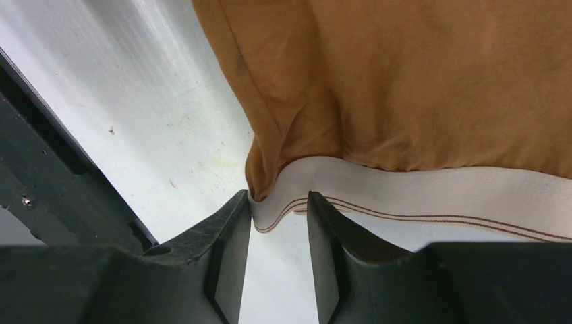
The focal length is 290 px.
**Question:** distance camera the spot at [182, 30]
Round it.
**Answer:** around 13 cm

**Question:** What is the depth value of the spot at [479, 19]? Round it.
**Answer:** around 10 cm

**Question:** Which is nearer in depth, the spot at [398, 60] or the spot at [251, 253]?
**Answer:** the spot at [398, 60]

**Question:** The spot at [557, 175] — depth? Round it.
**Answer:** around 12 cm

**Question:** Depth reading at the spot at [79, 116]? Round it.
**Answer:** around 19 cm

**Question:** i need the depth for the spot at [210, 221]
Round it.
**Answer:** around 10 cm

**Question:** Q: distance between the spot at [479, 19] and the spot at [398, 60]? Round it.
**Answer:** around 3 cm

